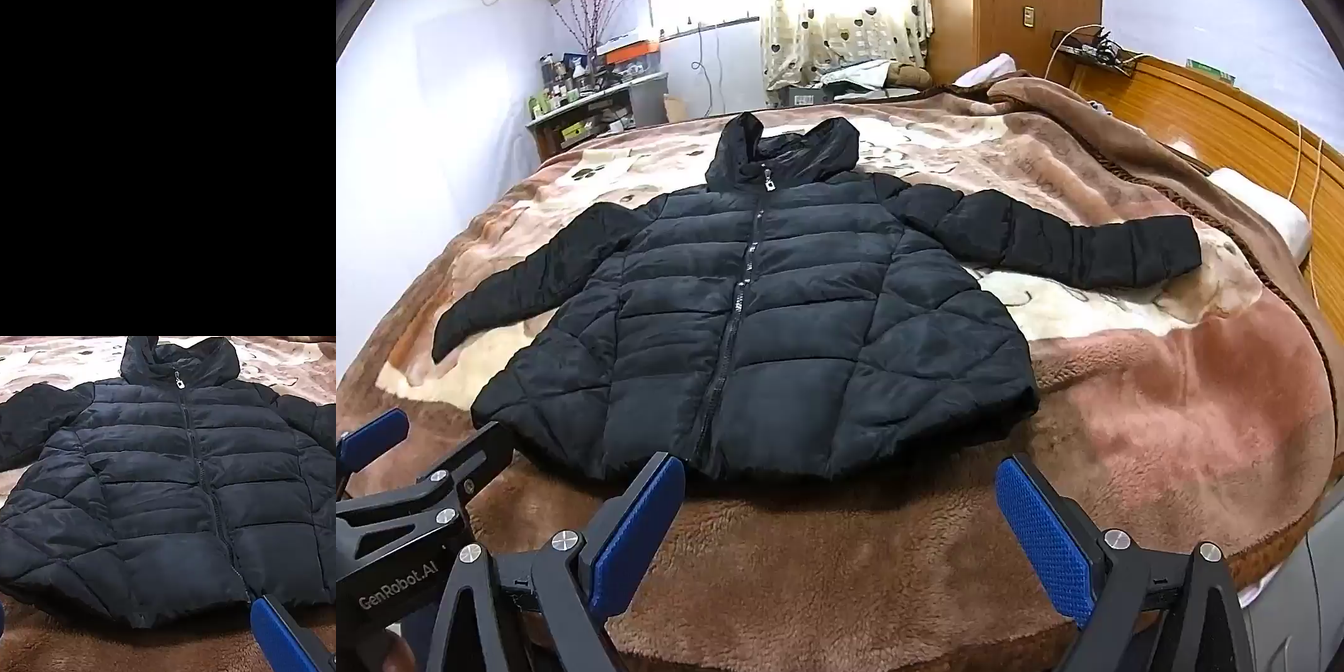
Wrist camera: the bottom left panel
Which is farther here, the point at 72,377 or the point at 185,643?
the point at 72,377

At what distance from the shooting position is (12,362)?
84.2 centimetres

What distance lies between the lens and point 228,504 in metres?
0.351

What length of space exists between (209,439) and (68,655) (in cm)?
36.8

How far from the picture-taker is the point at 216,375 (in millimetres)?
597

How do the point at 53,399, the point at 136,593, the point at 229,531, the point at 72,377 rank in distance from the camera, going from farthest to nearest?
the point at 72,377, the point at 53,399, the point at 229,531, the point at 136,593

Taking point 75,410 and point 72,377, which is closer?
point 75,410

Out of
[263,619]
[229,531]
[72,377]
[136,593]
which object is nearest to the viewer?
[263,619]

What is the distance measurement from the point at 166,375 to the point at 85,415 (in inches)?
8.52

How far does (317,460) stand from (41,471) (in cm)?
40.6

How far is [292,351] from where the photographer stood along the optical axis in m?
0.951

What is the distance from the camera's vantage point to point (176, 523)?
1.062ft

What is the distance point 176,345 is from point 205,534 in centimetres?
67.7

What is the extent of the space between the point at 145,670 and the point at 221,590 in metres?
0.094

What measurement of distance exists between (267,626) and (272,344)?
3.986 feet

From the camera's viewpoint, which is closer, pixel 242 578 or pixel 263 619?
pixel 263 619

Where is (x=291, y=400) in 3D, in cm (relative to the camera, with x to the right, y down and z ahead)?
(27.1, -21.9, 58.0)

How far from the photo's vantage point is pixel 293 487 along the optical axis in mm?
369

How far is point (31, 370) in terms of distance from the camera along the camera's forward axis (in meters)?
0.763

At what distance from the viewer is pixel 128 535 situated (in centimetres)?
31.7

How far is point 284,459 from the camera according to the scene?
417 mm

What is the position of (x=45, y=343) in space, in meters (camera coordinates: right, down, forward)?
(-0.451, -0.625, 0.963)

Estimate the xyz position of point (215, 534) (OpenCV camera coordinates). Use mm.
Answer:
(51, 32, 318)
